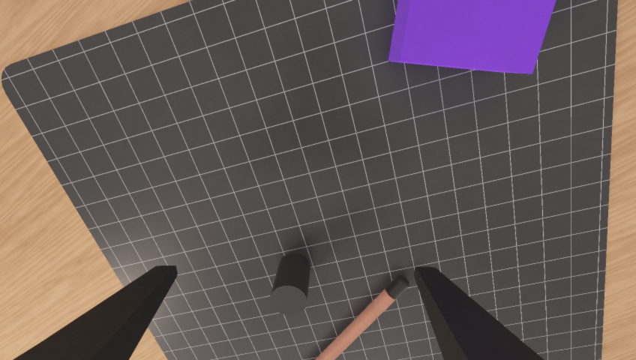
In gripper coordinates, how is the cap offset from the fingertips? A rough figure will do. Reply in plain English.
Should be 1 centimeter left, 3 centimeters down and 3 centimeters forward.
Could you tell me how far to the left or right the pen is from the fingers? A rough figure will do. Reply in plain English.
I'd say 4 centimeters right.
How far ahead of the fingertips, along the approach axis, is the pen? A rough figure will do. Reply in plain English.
5 centimeters from the fingertips.
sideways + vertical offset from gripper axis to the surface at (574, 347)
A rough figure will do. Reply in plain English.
17 centimeters right and 10 centimeters down.
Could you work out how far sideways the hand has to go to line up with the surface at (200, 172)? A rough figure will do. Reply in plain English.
5 centimeters left to line up with the surface at (200, 172).
